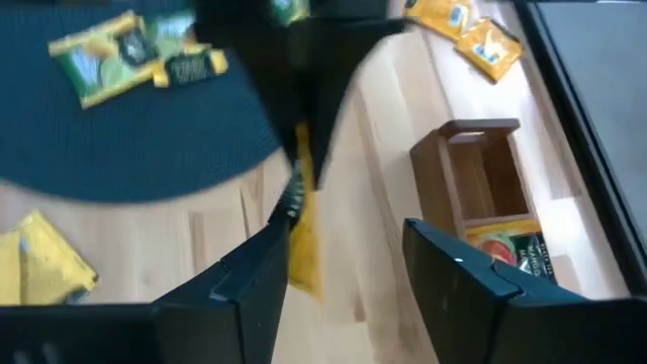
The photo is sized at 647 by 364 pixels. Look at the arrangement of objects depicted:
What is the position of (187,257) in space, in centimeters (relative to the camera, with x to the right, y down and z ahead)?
(-10.6, 6.1, 26.1)

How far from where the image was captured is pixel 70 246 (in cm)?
24.8

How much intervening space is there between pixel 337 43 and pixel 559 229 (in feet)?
1.111

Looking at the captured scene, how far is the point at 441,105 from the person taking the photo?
34.9 cm

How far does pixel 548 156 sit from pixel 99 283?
44.0 cm

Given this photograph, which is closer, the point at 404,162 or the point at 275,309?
the point at 275,309

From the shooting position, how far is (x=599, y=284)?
12.62 inches

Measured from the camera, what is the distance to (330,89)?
0.123 metres

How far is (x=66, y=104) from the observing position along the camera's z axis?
10.85 inches

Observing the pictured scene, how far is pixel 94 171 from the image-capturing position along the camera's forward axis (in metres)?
0.265

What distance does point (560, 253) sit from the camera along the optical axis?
0.323 m

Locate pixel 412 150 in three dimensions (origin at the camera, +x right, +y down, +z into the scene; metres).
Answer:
(0.089, -0.029, 0.319)

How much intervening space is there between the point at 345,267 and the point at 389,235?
5.1 cm

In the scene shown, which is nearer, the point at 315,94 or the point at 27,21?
the point at 315,94

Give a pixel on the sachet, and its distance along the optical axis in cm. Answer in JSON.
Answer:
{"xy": [301, 238], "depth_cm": 11.5}

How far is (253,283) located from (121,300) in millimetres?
235

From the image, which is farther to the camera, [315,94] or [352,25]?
[315,94]

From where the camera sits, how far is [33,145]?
0.262 meters
